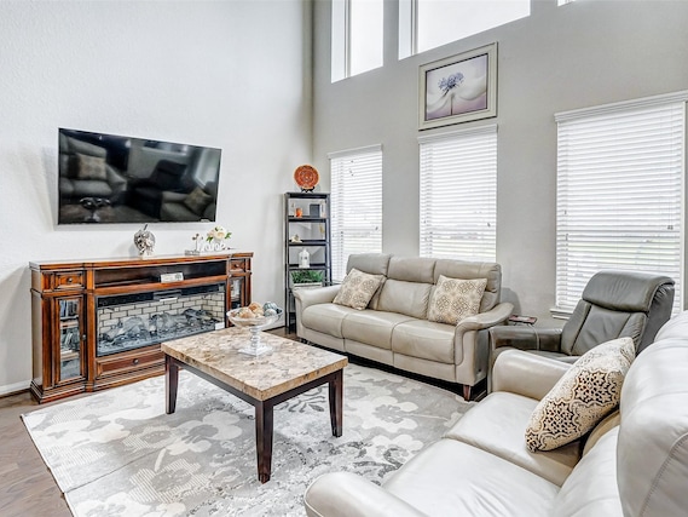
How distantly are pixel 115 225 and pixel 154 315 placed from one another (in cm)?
93

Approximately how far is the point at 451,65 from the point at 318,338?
3.13m

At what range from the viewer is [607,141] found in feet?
10.6

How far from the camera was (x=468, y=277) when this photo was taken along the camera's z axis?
148 inches

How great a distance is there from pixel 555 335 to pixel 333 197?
11.1ft

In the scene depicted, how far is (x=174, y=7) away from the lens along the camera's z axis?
4.25 metres

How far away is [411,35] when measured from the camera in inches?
182

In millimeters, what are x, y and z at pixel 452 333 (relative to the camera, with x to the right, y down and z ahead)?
(872, 599, 3211)

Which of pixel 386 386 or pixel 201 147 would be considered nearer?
pixel 386 386

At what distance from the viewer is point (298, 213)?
5287 mm

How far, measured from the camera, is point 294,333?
501cm

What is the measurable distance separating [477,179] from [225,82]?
3029 mm

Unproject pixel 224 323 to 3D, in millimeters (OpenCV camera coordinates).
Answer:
(-1271, 697, 4396)

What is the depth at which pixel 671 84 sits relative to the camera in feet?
9.56

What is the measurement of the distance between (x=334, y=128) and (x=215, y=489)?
4.40m

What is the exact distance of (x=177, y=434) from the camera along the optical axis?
2634 mm

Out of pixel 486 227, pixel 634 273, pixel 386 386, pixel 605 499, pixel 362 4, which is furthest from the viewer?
pixel 362 4

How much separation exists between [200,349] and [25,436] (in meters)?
1.23

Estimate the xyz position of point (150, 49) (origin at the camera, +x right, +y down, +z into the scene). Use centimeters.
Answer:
(-190, -207, 410)

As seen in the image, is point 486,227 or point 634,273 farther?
point 486,227

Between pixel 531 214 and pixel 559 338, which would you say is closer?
pixel 559 338

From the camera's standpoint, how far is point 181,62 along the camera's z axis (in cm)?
434

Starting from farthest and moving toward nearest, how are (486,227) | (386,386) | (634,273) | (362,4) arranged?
(362,4) > (486,227) > (386,386) > (634,273)
